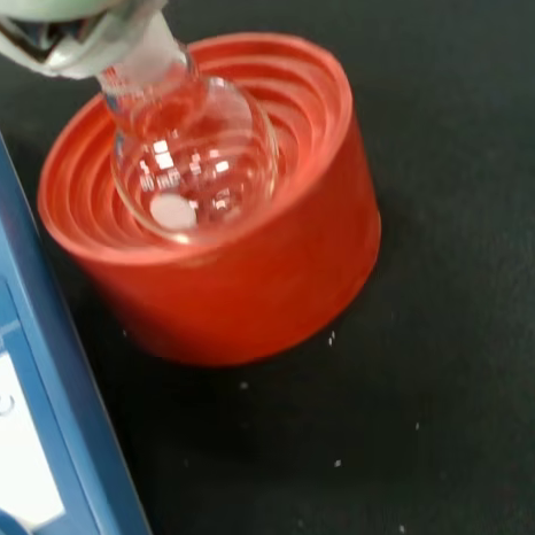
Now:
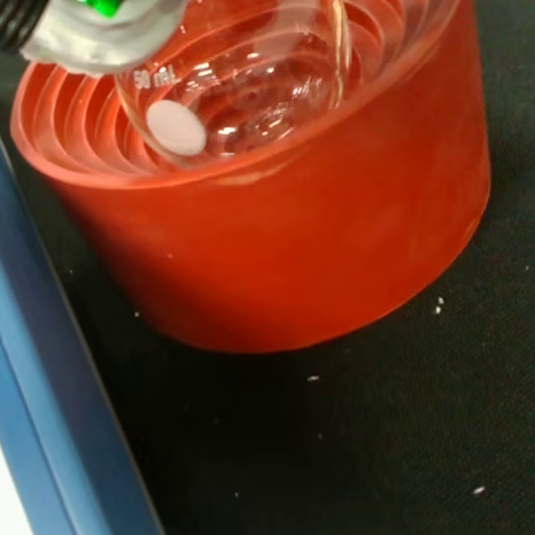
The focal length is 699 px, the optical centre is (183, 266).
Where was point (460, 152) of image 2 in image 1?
[345, 236]
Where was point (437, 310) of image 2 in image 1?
[330, 341]
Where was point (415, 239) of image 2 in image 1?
[313, 293]
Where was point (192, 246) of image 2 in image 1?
[160, 297]
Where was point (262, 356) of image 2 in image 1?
[210, 368]
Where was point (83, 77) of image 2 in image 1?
[88, 161]
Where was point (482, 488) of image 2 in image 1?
[340, 462]
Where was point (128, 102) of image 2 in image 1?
[120, 188]
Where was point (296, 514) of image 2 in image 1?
[223, 477]
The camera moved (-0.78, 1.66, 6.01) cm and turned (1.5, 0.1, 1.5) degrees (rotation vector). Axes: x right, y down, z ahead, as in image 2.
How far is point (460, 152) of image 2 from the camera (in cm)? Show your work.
Same point in image 1: (345, 236)
Lens distortion: small
With the camera's turn undone = (345, 236) rotated by (-1.5, -0.1, -1.5) degrees = (343, 250)
Disparity in x = 343 − 460 = -117 px
Pixels from centre = 343 − 183 = 160 px
Depth = (focal length × move right − pixels from centre × move ahead) / disparity = (699 × (-0.78) − 160 × 6.01) / (-117) = (-545.22 − 961.6) / (-117) = -1506.82 / (-117) = 12.9 cm
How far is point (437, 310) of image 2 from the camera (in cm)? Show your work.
Same point in image 1: (330, 341)
Lens distortion: small
With the camera's turn undone = (330, 341) rotated by (-1.5, -0.1, -1.5) degrees = (331, 356)
Disparity in x = 331 − 437 = -106 px
Pixels from centre = 331 − 183 = 148 px
Depth = (focal length × move right − pixels from centre × move ahead) / disparity = (699 × (-0.78) − 148 × 6.01) / (-106) = (-545.22 − 889.48) / (-106) = -1434.7 / (-106) = 13.5 cm
